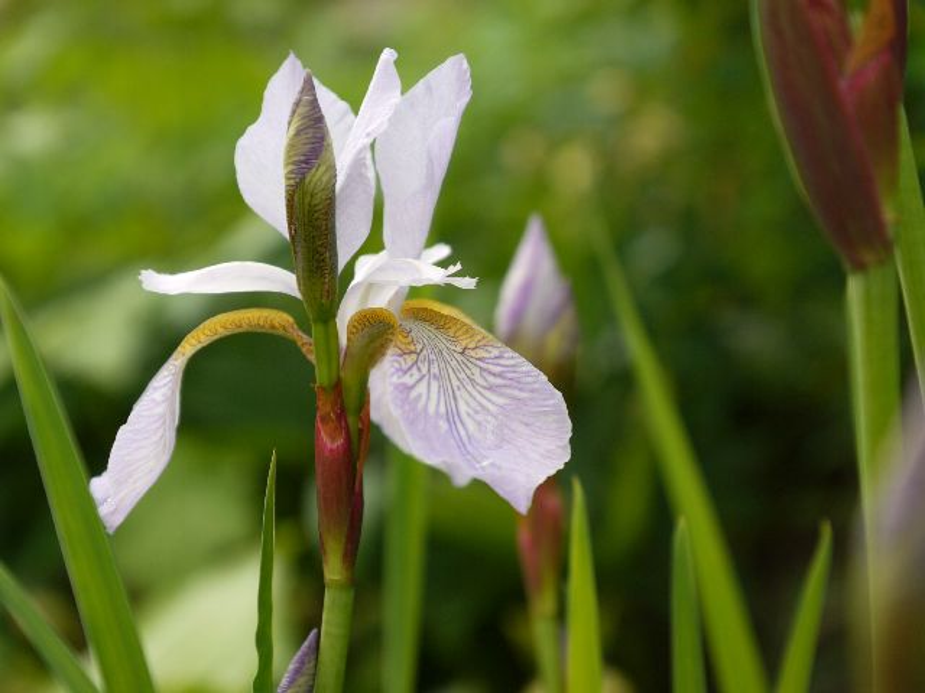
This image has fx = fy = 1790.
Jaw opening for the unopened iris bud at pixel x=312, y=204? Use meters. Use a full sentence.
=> The unopened iris bud at pixel x=312, y=204 measures 0.007 m across.
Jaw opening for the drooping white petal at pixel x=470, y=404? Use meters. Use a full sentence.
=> The drooping white petal at pixel x=470, y=404 measures 0.022 m across.
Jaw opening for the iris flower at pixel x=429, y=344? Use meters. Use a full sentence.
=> The iris flower at pixel x=429, y=344 measures 0.073 m across.
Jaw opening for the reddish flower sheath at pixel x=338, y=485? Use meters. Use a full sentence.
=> The reddish flower sheath at pixel x=338, y=485 measures 0.007 m across.
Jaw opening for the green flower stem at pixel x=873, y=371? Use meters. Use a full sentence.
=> The green flower stem at pixel x=873, y=371 measures 0.008 m across.
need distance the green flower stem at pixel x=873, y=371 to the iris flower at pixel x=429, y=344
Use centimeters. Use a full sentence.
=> Between the green flower stem at pixel x=873, y=371 and the iris flower at pixel x=429, y=344, the distance is 7.8 cm.
